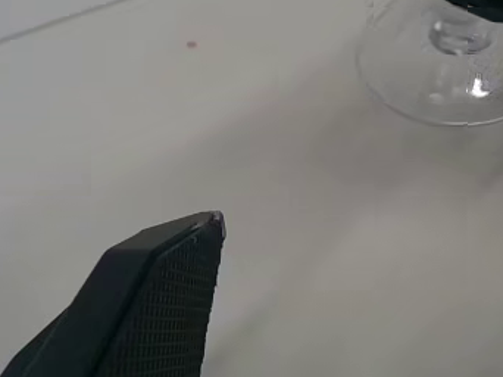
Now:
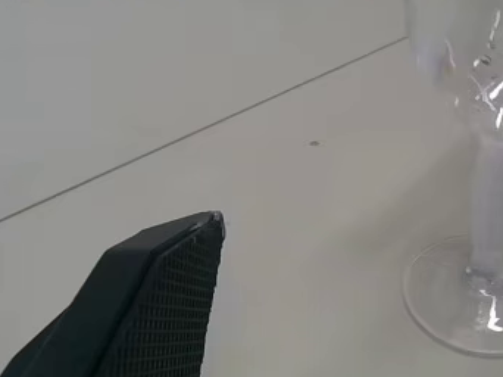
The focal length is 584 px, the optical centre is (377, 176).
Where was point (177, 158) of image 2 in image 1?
[11, 57]
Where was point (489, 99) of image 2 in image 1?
moved
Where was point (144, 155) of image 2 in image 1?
out of view
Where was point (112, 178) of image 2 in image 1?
out of view
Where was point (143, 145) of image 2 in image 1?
out of view
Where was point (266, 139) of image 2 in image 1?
[132, 39]
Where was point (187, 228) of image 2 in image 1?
on the gripper
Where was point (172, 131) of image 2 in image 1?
[9, 26]
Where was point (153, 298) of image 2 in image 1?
on the gripper
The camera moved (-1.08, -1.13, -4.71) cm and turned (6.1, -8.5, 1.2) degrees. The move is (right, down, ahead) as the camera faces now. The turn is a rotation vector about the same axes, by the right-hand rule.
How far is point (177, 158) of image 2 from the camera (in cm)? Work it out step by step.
Match in image 1: (11, 57)
Lens distortion: too large to triangulate
Depth ≈ 32.7 cm
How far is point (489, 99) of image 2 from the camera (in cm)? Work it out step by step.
Match in image 1: it moved, so can't triangulate
Depth ≈ 15.4 cm
